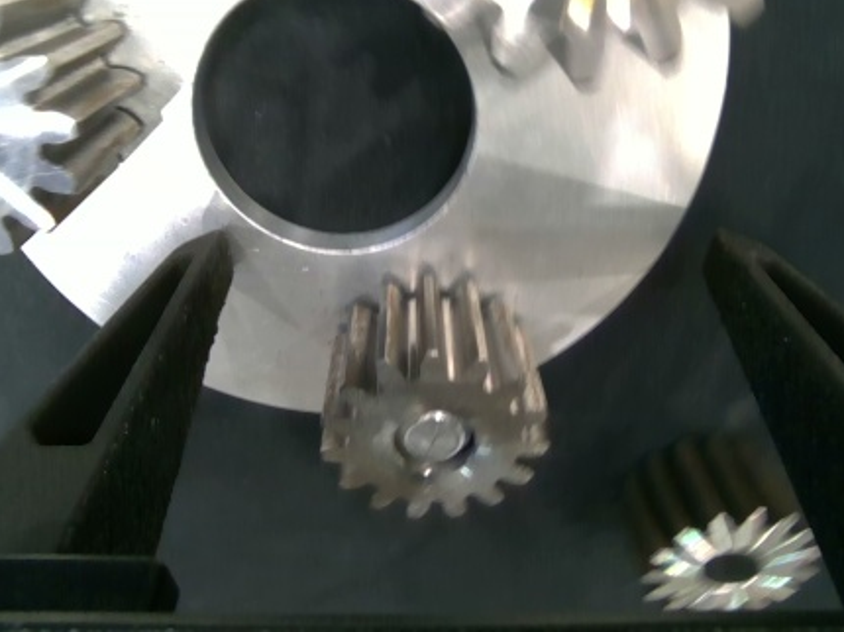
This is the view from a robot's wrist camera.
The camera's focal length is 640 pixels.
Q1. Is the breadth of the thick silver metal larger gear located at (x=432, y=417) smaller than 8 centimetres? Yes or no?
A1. Yes

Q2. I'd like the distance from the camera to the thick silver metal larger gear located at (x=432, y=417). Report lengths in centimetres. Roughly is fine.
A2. Maybe 11 centimetres.

